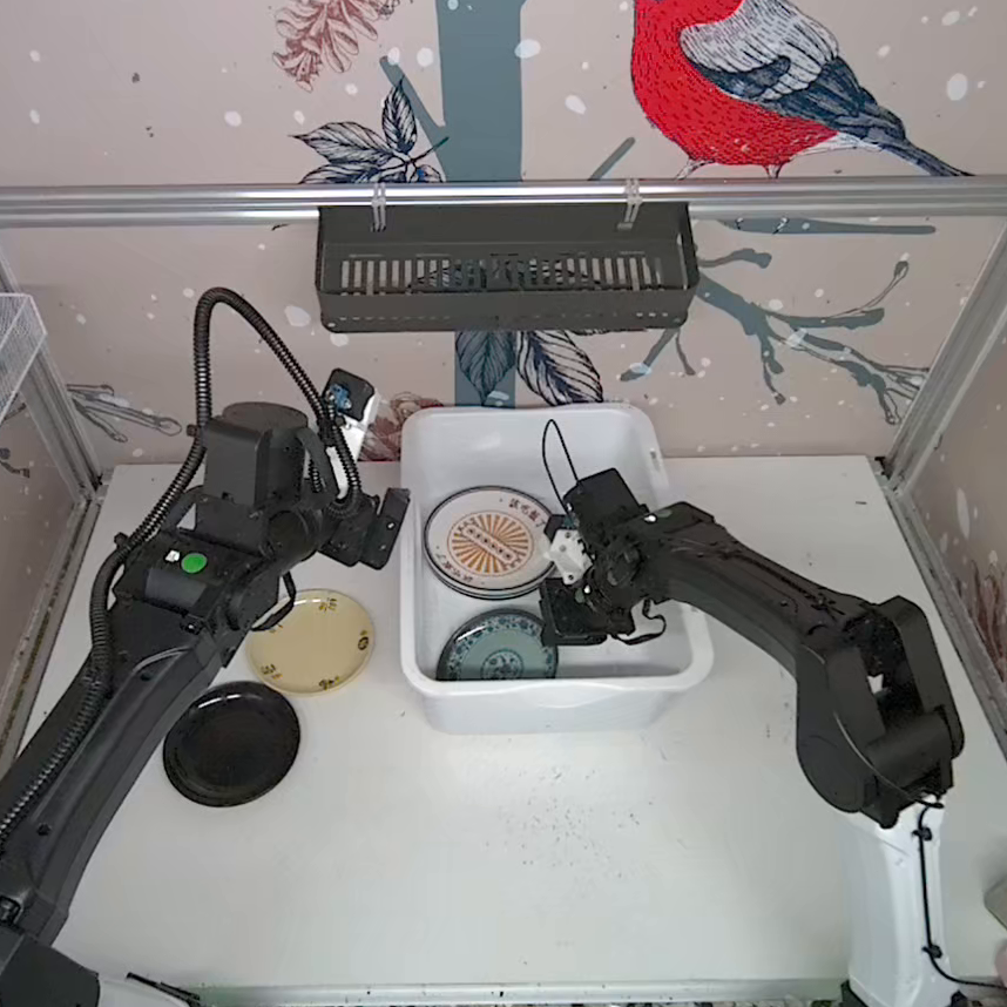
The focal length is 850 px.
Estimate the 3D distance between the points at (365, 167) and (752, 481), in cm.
68.9
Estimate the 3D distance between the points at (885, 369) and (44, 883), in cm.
114.7
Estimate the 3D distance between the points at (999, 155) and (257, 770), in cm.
104.6
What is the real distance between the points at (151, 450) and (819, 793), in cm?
100.3
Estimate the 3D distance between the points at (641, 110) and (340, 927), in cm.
90.3
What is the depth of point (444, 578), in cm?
107.3
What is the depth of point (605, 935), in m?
0.839
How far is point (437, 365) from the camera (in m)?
1.150
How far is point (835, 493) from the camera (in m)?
1.211
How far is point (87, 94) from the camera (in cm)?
89.0
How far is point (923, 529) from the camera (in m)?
1.216
